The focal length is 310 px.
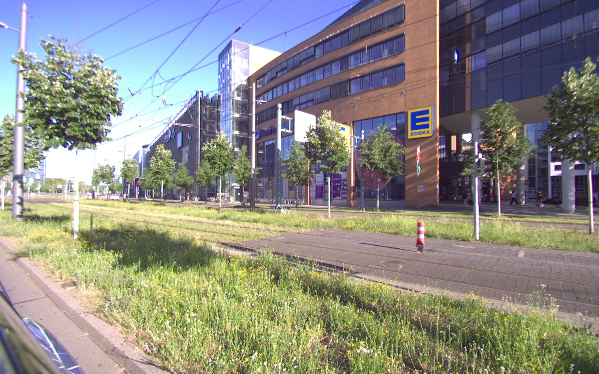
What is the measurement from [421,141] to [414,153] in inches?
52.8

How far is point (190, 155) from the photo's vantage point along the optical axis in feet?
241

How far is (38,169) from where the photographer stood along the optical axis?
1683 cm

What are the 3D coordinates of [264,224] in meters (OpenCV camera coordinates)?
(-1.67, 2.07, 17.15)

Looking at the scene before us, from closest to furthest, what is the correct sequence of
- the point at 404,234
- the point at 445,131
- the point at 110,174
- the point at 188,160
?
the point at 404,234, the point at 445,131, the point at 110,174, the point at 188,160

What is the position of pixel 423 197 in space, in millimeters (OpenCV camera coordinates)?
(13322, 1125, 32304)

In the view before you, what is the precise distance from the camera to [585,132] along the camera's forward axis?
485 inches

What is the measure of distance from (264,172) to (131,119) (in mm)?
36891

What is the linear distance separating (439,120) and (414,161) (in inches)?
262

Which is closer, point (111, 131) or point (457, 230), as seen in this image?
point (111, 131)

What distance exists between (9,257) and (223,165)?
19.1 metres

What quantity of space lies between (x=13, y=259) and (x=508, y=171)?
2704cm

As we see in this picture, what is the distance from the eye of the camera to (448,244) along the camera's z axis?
1008 cm

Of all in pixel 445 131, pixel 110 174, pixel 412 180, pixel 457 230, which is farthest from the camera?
pixel 110 174

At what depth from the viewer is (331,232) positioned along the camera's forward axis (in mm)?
13696

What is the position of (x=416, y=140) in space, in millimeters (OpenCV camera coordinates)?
(12880, -4662, 32924)

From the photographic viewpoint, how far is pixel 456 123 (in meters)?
37.0

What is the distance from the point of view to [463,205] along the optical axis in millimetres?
31195

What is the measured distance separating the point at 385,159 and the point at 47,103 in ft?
82.0

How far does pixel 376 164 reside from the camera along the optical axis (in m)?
27.1

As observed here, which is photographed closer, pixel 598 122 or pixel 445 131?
pixel 598 122

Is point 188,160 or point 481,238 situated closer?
point 481,238

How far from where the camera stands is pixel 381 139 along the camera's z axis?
2842 centimetres
